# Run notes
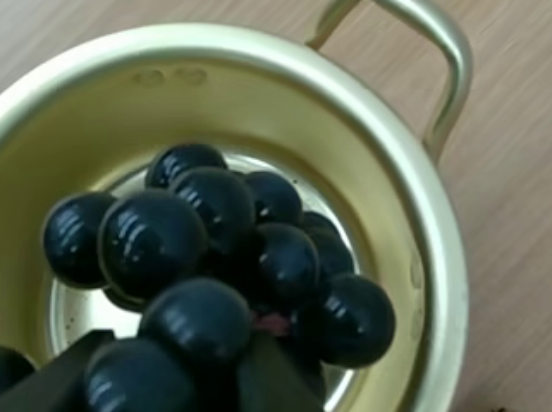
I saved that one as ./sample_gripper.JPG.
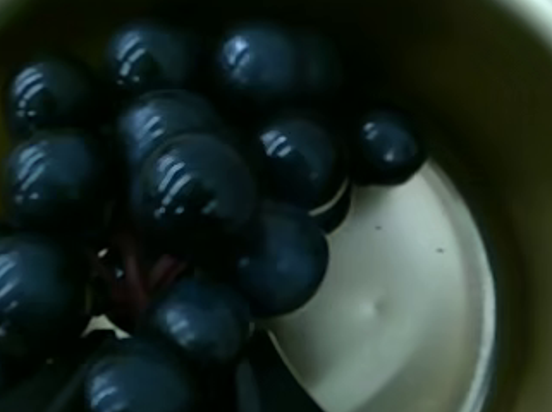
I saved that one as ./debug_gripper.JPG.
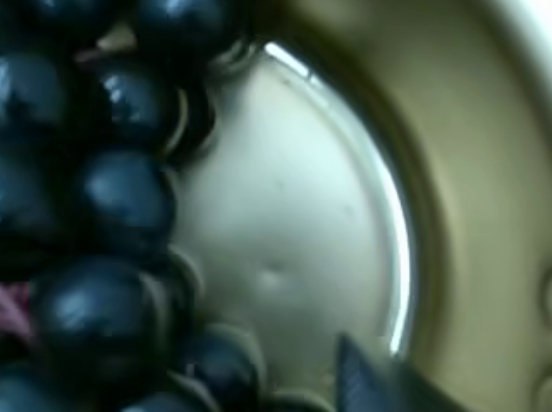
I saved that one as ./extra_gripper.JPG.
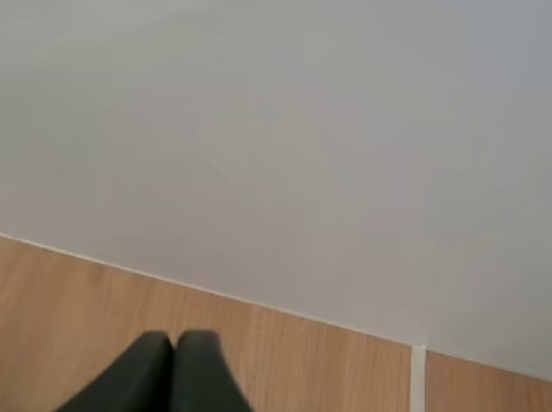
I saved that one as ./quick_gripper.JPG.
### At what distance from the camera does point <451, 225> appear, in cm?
45.4

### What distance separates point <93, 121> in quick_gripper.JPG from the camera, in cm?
43.6

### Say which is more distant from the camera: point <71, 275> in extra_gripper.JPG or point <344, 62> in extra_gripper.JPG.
point <344, 62> in extra_gripper.JPG

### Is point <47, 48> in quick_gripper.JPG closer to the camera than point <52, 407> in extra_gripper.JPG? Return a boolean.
false

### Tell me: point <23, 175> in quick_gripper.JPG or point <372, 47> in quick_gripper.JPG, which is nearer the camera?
point <372, 47> in quick_gripper.JPG

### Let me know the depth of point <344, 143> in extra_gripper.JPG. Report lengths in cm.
15.4

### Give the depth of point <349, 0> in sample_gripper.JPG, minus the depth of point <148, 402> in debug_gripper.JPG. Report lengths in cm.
10.7

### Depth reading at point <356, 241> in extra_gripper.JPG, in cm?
15.4

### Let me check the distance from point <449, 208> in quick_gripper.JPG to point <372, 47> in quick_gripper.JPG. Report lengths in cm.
13.5

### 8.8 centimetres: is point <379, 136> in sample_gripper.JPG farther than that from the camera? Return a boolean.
true

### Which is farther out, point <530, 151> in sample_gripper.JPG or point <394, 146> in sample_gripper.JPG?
point <530, 151> in sample_gripper.JPG

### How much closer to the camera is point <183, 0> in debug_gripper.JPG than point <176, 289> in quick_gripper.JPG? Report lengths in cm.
41.6

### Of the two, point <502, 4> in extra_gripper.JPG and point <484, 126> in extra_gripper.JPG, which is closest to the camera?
point <502, 4> in extra_gripper.JPG

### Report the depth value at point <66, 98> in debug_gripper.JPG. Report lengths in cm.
11.7

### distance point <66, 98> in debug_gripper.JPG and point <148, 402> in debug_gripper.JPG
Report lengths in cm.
5.6

